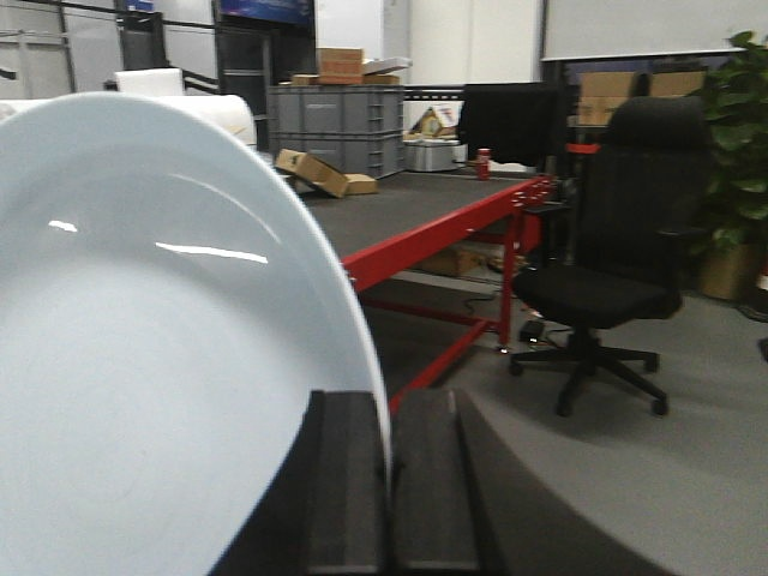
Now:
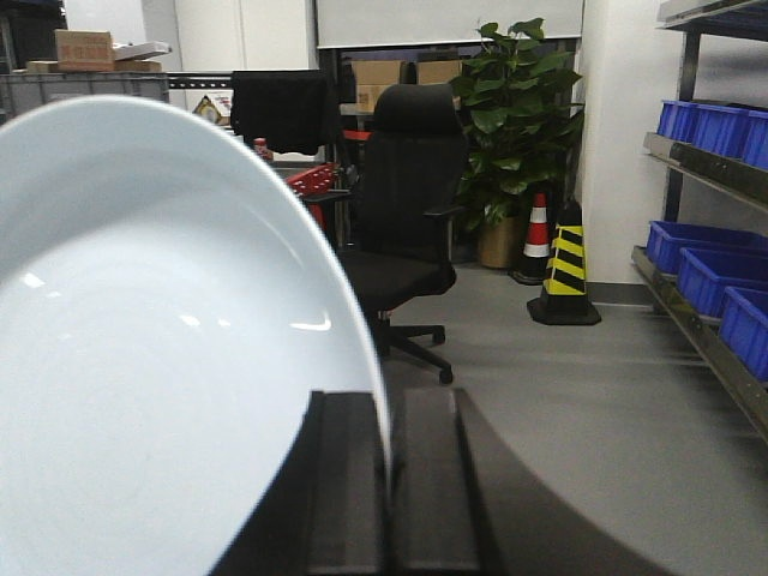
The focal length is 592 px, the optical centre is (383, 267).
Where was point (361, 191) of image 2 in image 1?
[577, 205]
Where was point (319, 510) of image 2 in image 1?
on the gripper
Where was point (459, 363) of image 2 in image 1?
[672, 394]
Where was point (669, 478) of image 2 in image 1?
out of view
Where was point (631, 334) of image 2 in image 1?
out of view
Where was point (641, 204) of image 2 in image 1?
out of view
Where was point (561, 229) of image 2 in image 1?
out of view
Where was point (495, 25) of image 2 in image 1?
[749, 34]
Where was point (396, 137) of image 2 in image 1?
[627, 151]
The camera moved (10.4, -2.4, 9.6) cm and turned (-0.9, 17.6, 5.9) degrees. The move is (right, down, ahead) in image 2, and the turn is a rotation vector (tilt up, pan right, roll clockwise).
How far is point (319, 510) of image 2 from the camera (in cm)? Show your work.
Match in image 1: it moves with the camera, so can't triangulate
Estimated depth ≈ 8.1 cm
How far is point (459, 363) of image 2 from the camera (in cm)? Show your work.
Match in image 1: (672, 394)
Lens distortion: small
Corrected for the turn = (672, 394) rotated by (0.9, -17.6, -5.9) degrees = (480, 354)
Disparity in x = 480 - 459 = 21 px
Pixels from centre = 480 - 383 = 97 px
Depth = (focal length * move right - pixels from centre * move ahead) / disparity = (592 * 10.4 - 97 * 9.6) / 21 = (6156.8 - 931.2) / 21 = 5225.6 / 21 = 248.8 cm
